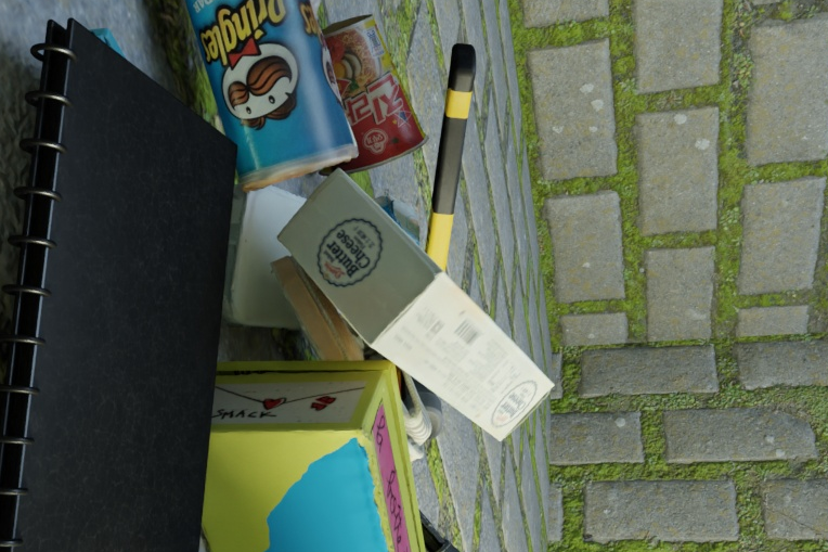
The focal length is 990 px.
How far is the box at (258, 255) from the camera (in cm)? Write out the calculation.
Opposite edges: (267, 186), (260, 327)
Actual size parallel to the image plane ~ 10.1 cm
Apparent size = sqrt((267 - 260)**2 + (327 - 186)**2) = 141 px
Distance from the camera = focal length * actual size / apparent size = 990 * 10.1 / 141 = 70.9 cm
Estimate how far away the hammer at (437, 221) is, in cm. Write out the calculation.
Opposite edges: (457, 44), (417, 446)
Actual size parallel to the image plane ~ 34.6 cm
Apparent size = sqrt((457 - 417)**2 + (446 - 44)**2) = 404 px
Distance from the camera = focal length * actual size / apparent size = 990 * 34.6 / 404 = 84.8 cm
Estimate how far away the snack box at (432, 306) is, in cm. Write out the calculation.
Opposite edges: (303, 205), (521, 423)
Actual size parallel to the image plane ~ 19.5 cm
Apparent size = sqrt((521 - 303)**2 + (423 - 205)**2) = 308 px
Distance from the camera = focal length * actual size / apparent size = 990 * 19.5 / 308 = 62.7 cm
